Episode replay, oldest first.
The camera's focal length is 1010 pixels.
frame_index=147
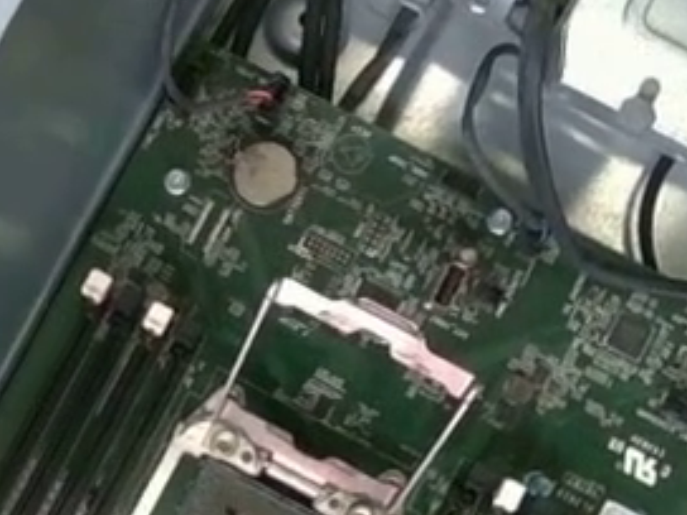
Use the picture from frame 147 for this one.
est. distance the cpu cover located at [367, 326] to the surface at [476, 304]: 35 millimetres
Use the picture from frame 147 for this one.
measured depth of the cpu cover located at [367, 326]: 306 millimetres
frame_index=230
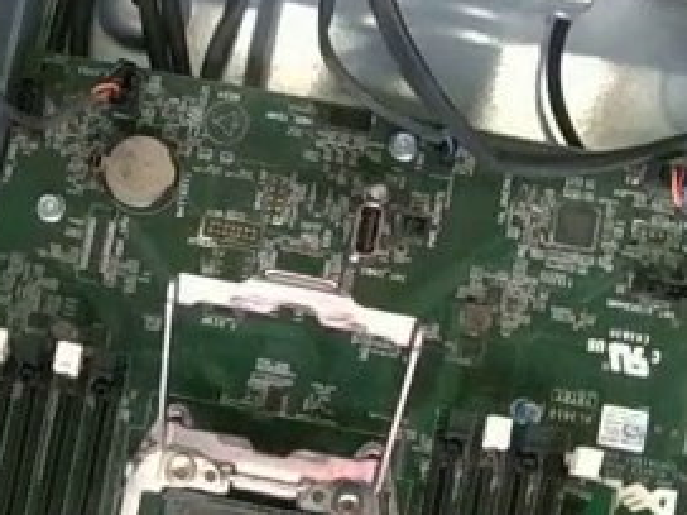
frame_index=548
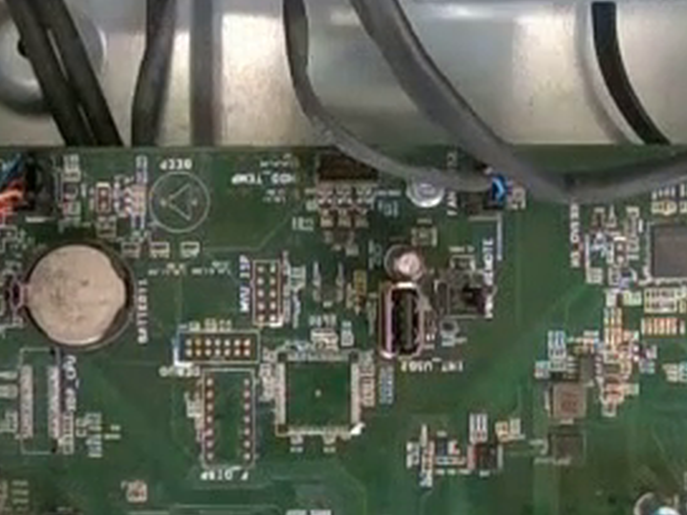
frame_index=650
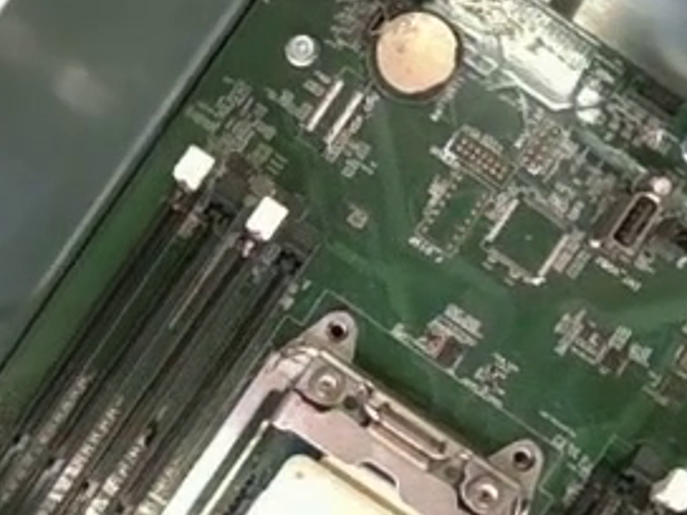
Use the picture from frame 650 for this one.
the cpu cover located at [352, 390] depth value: 241 millimetres
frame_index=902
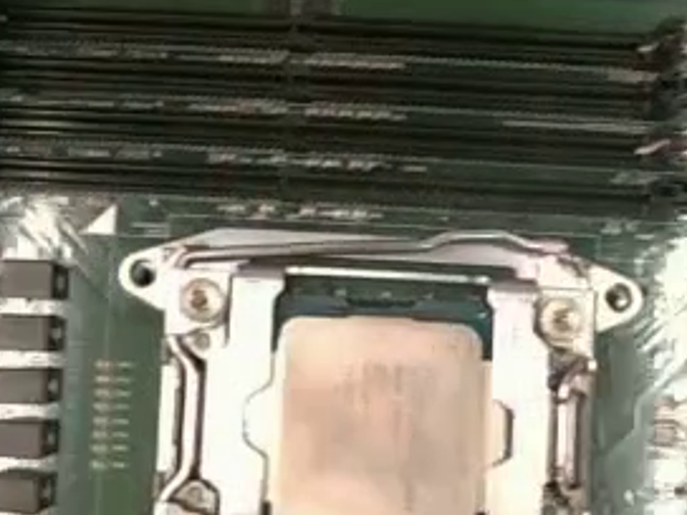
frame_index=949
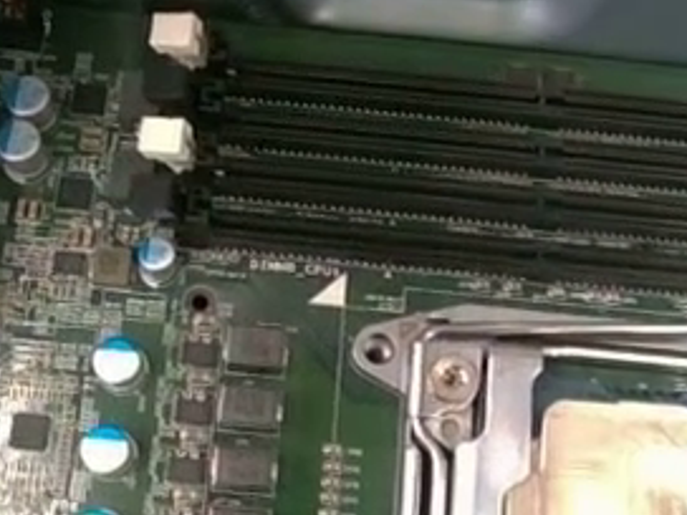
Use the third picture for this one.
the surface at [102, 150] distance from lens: 205 millimetres
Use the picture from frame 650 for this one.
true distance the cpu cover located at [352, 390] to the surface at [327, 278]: 28 millimetres
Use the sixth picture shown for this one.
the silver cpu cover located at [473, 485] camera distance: 167 millimetres
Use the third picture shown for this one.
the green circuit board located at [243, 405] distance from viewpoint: 204 millimetres
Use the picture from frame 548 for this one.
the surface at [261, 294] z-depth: 205 millimetres
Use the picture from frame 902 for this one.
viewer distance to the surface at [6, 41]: 196 millimetres
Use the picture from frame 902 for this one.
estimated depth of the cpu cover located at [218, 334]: 192 millimetres
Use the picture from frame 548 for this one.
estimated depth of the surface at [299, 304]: 205 millimetres
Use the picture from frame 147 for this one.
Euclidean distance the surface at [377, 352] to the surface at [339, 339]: 12 millimetres
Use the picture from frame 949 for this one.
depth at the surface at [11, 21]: 190 millimetres
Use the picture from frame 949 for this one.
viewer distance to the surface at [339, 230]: 182 millimetres
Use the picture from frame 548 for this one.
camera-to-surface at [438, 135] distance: 219 millimetres
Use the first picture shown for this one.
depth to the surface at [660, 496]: 309 millimetres
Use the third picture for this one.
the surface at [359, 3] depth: 143 millimetres
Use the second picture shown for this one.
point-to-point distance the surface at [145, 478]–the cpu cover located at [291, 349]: 54 millimetres
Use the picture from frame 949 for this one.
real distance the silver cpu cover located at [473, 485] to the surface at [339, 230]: 50 millimetres
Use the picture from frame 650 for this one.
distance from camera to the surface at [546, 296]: 251 millimetres
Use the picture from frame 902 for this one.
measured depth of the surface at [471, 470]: 189 millimetres
